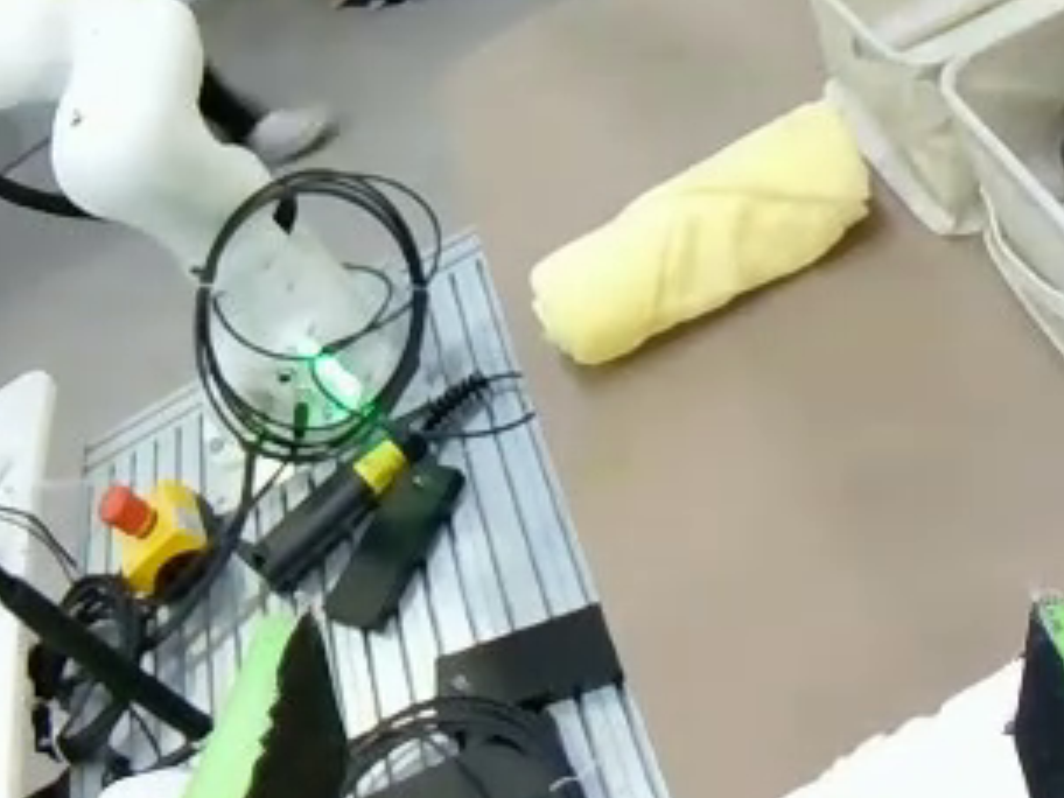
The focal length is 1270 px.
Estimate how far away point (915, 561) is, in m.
0.629
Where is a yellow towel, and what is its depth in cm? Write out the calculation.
Location: (778, 197)
Opposite edges: (540, 319), (859, 159)
Apparent span = sqrt((859 - 540)^2 + (319 - 159)^2) = 357 px
Actual span: about 22.0 cm
Distance from the camera = focal length * actual span / apparent span = 1270 * 22.0 / 357 = 78.3 cm
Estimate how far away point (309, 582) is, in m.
0.986
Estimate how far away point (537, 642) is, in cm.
85.2
